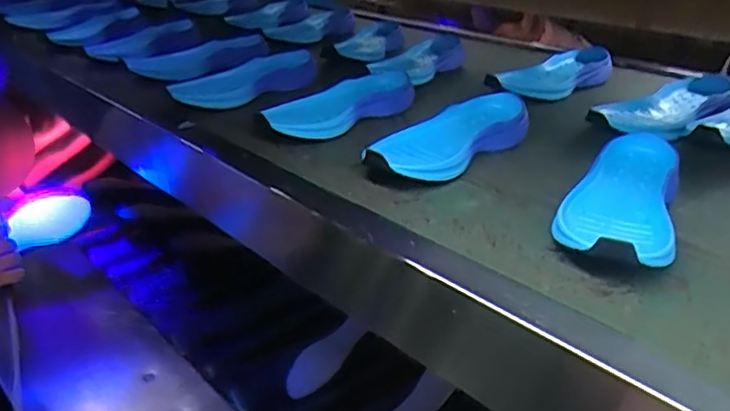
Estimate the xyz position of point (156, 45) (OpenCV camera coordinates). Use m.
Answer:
(-0.400, -0.307, 1.141)

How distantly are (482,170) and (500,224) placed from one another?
0.12 metres

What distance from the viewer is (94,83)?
1.04m

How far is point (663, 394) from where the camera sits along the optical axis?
35.5 centimetres

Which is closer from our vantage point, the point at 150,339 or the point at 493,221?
the point at 493,221

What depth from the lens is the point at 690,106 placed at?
807 mm

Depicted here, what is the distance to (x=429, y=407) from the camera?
88.9 centimetres

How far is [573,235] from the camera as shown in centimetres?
47.6

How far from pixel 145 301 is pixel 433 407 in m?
0.72

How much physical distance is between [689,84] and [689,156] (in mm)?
220

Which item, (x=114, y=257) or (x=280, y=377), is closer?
(x=280, y=377)

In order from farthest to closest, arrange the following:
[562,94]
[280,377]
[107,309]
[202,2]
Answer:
[202,2] → [107,309] → [280,377] → [562,94]

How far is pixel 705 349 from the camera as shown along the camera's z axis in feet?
1.30

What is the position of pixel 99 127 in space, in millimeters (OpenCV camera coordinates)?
(-485, -143, 1085)

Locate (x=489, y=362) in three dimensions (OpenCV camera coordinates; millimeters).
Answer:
(190, 241, 910)

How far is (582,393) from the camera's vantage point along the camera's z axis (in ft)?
2.76

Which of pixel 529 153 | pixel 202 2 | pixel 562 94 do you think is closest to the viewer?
pixel 529 153

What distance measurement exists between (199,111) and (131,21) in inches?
24.62

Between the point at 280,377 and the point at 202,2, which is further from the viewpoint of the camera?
the point at 202,2

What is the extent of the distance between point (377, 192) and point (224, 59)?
1.632 feet

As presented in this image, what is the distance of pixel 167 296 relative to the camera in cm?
130.3

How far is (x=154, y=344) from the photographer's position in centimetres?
105.1

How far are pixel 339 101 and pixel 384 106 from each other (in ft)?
0.21
